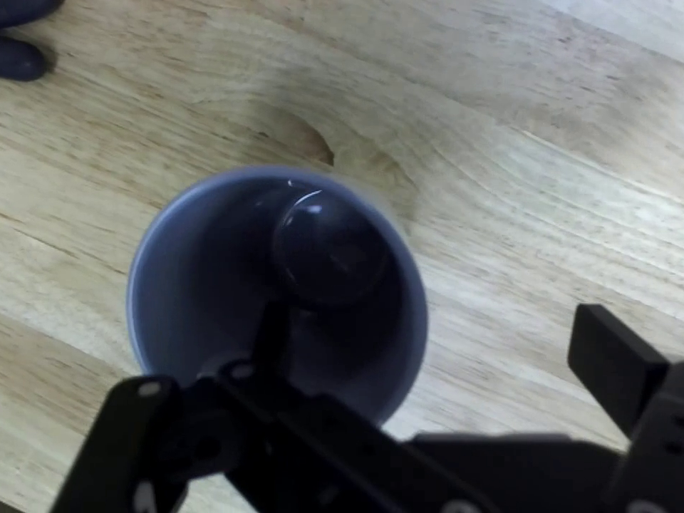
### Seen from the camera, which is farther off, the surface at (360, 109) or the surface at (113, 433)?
The surface at (360, 109).

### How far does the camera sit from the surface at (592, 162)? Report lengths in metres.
Approximately 0.243 m.

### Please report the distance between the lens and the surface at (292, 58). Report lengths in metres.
Approximately 0.250 m.

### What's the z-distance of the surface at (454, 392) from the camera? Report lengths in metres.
Approximately 0.274 m.

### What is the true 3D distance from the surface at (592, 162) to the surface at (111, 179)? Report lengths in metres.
Approximately 0.239 m.

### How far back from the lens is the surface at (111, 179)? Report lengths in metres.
Approximately 0.274 m.

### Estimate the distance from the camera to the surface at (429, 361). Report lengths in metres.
Approximately 0.272 m.

